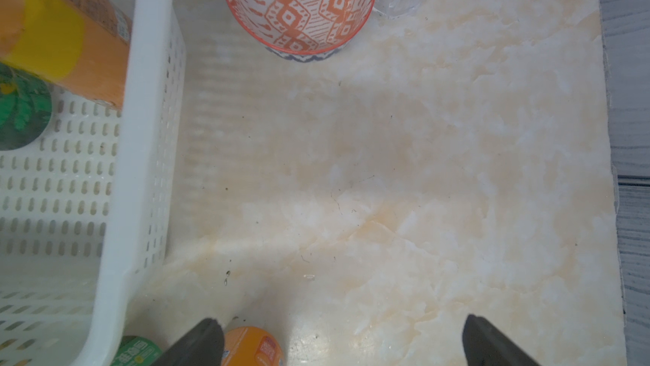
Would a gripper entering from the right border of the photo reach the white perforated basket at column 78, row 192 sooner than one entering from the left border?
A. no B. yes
A
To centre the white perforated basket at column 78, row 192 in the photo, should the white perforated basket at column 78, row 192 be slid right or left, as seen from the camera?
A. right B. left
A
